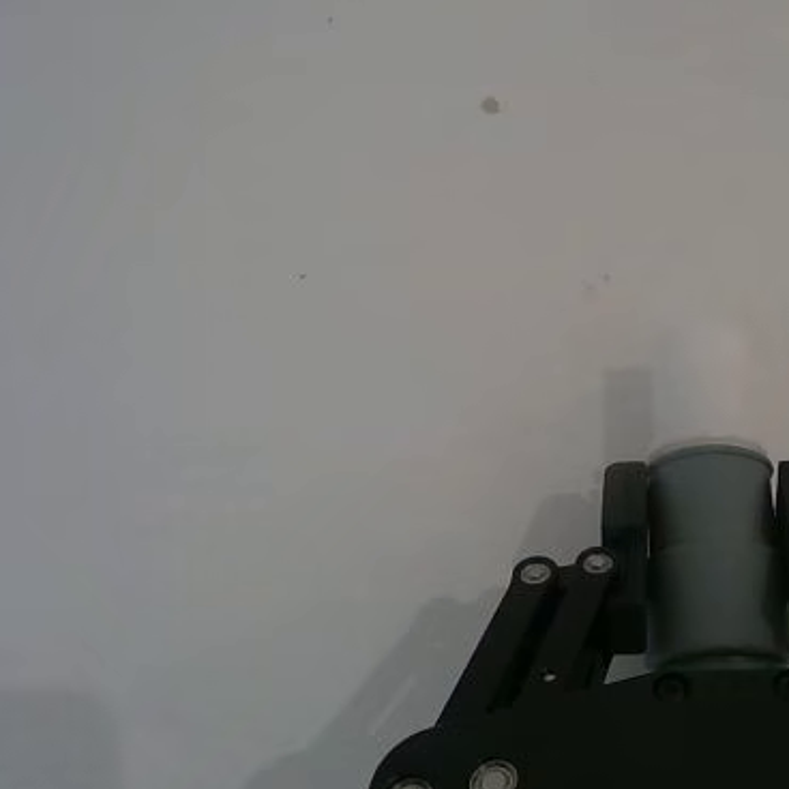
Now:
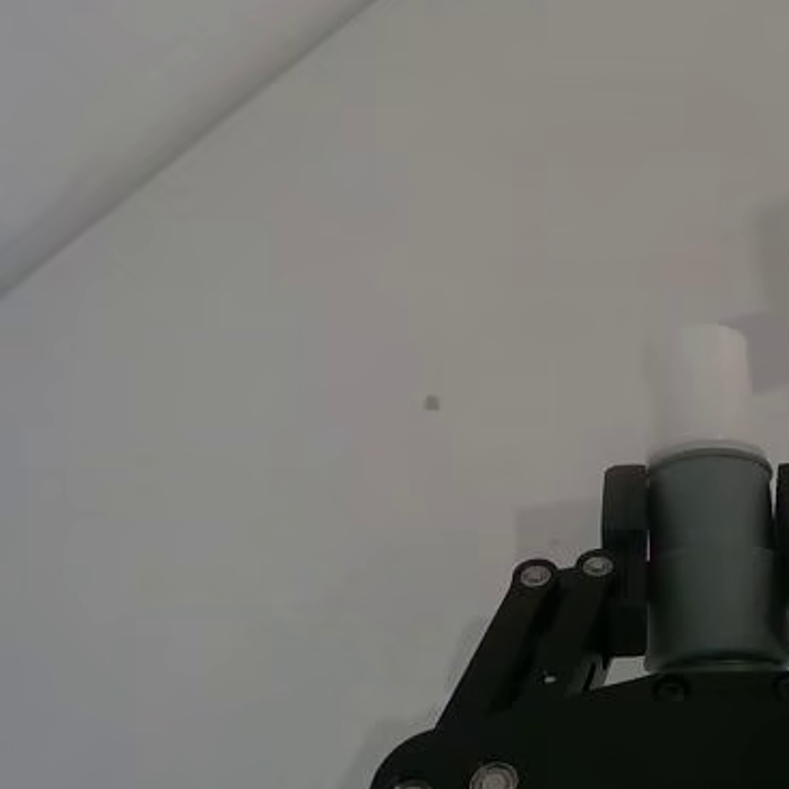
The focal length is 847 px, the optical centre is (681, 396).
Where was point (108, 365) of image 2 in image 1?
[119, 11]
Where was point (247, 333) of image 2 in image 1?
[286, 13]
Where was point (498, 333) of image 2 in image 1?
[572, 72]
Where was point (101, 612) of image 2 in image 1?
[76, 262]
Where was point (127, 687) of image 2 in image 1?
[95, 344]
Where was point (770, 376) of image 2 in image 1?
out of view
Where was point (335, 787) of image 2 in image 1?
[317, 493]
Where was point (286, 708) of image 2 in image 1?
[273, 402]
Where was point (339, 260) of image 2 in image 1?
out of view
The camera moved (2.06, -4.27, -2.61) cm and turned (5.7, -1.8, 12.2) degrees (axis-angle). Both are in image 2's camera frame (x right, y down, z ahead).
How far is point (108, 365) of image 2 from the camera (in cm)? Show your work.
Same point in image 1: (119, 11)
Lens distortion: too large to triangulate
Depth: about 29.4 cm
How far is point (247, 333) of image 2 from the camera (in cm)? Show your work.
Same point in image 1: (286, 13)
Lens distortion: small
Without the rotation = (286, 13) rotated by (-5.7, 1.8, -12.2) degrees = (271, 198)
Shift in y = 198 - 333 = -135 px
Pixels from centre = 198 - 396 = -198 px
Depth = (focal length * move down - pixels from centre * move ahead) / shift = (847 * (-4.27) - (-198) * (-2.61)) / (-135) = (-3616.69 - 516.78) / (-135) = -4133.47 / (-135) = 30.6 cm
